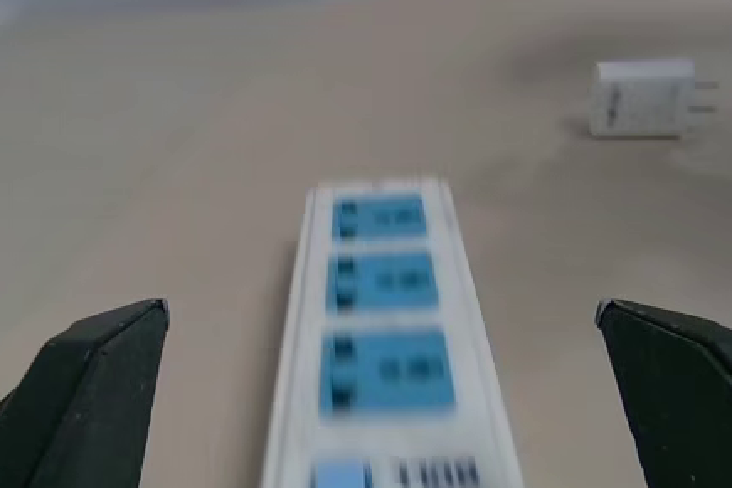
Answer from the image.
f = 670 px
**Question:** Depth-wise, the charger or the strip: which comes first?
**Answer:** strip

